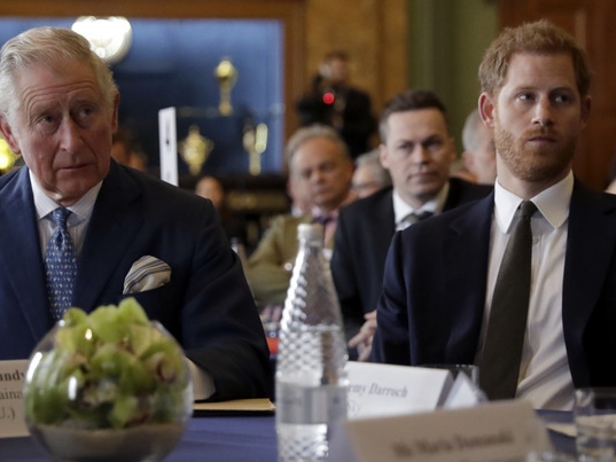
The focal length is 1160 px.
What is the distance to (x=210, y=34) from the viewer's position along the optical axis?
38.7 feet

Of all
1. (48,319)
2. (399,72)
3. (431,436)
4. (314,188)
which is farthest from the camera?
(399,72)

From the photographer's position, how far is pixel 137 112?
39.4 feet

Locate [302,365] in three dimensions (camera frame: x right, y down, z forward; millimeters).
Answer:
(-7, 163, 1408)

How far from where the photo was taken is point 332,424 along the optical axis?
1344mm

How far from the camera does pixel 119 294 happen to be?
2.28 m

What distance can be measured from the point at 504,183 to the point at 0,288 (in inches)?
42.9

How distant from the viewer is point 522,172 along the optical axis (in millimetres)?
2489

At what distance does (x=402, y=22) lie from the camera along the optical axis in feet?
35.1

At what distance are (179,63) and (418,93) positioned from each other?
757cm

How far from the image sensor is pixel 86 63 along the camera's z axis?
2.27m

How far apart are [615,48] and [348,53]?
2.59 meters

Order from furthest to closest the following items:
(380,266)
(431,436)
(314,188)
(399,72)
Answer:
(399,72) > (314,188) > (380,266) > (431,436)

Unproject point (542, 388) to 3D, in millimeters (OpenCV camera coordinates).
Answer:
(469, 315, 2316)

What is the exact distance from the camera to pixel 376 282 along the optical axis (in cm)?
405

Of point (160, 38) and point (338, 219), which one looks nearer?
point (338, 219)

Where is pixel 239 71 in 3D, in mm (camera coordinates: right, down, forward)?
(-695, -1612, 11766)

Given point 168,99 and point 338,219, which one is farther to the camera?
point 168,99

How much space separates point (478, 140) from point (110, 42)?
23.0 ft

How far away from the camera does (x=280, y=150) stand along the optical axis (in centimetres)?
1133

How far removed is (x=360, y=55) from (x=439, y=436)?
9.66 meters

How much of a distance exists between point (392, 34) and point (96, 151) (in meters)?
8.63

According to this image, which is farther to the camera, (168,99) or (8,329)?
(168,99)
